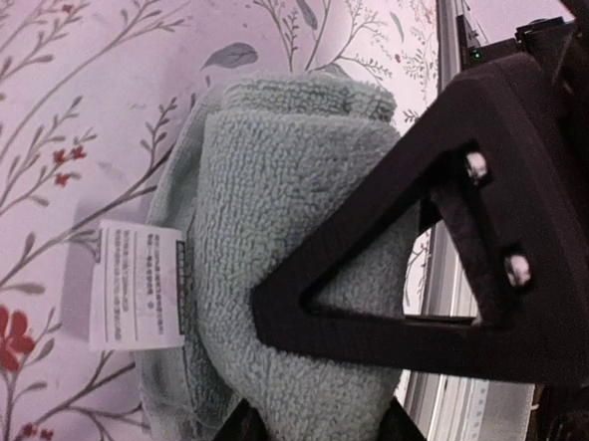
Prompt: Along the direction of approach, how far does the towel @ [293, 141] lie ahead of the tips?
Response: 0.8 inches

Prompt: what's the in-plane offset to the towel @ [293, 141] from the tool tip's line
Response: 0.2 inches to the left, 2.9 inches up

